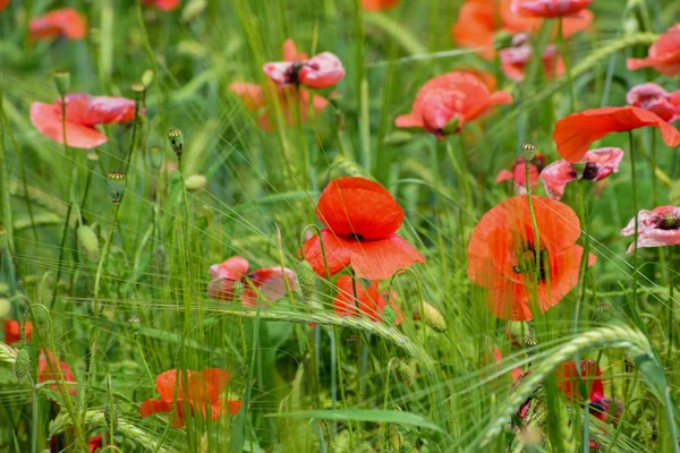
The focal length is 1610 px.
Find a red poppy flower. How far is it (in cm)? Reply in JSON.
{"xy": [518, 255], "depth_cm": 81.8}
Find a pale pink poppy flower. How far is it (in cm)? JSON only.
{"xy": [81, 118], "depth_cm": 102.3}
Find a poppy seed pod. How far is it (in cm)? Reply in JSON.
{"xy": [306, 279], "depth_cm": 80.5}
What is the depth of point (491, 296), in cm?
81.6
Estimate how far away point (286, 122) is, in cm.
114.9
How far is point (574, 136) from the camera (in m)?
0.872
